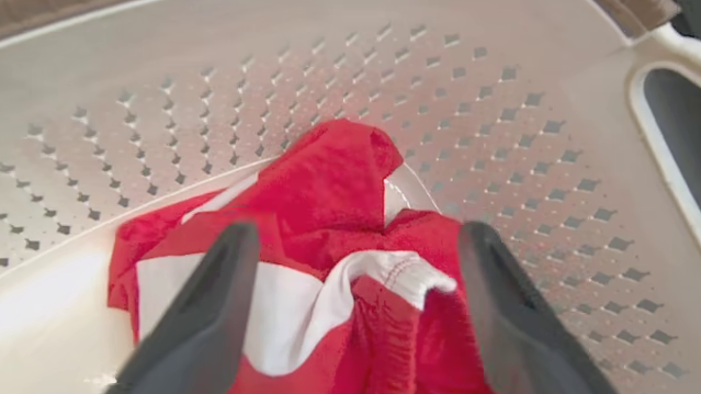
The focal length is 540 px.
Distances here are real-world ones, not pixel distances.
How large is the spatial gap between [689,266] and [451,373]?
89 mm

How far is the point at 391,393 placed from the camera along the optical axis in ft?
0.575

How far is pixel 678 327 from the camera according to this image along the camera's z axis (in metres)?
0.183

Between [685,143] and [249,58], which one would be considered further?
[685,143]

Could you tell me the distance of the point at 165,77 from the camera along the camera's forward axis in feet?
0.538

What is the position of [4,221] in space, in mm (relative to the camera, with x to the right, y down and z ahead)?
(-120, 8, 190)

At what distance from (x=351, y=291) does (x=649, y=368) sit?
11.7 cm

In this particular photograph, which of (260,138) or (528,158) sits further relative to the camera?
(260,138)

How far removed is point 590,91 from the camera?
17.7 cm

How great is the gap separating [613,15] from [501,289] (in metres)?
0.117

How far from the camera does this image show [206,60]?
6.56 inches

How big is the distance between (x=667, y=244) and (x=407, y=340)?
9.5cm

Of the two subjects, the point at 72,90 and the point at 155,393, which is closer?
the point at 155,393

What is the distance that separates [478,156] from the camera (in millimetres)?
235

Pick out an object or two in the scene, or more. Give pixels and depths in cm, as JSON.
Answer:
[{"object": "clothing", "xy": [323, 193], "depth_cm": 22.5}]

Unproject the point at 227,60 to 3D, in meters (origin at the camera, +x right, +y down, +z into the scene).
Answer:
(-0.039, -0.043, 0.172)

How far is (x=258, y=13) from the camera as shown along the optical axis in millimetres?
156

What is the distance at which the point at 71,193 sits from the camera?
0.658ft
